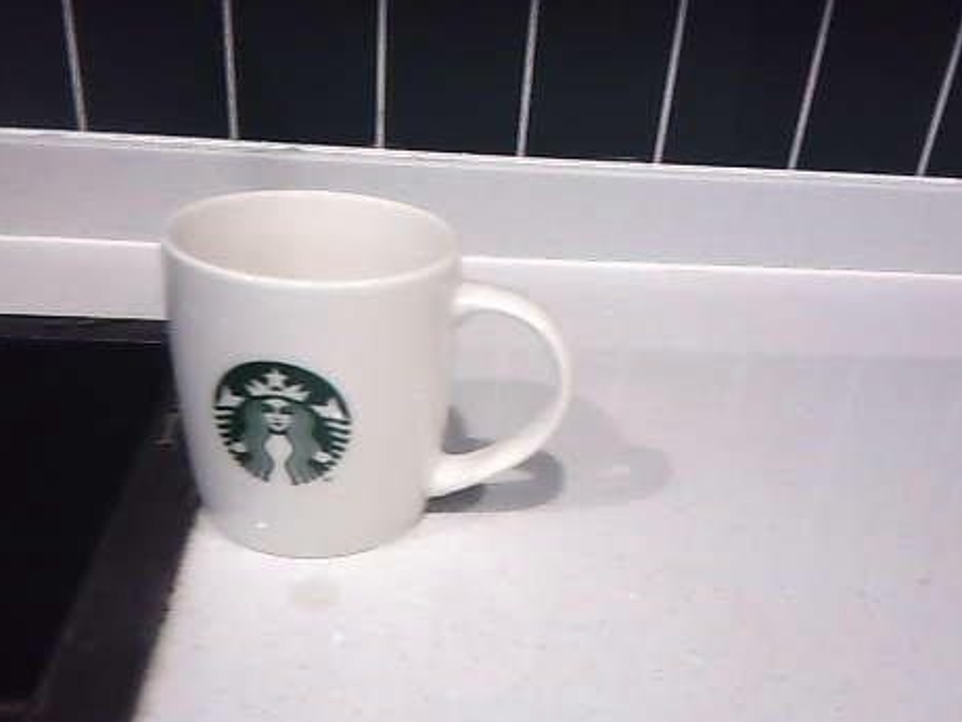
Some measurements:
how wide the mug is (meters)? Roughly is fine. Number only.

0.11

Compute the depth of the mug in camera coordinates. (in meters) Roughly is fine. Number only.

0.26

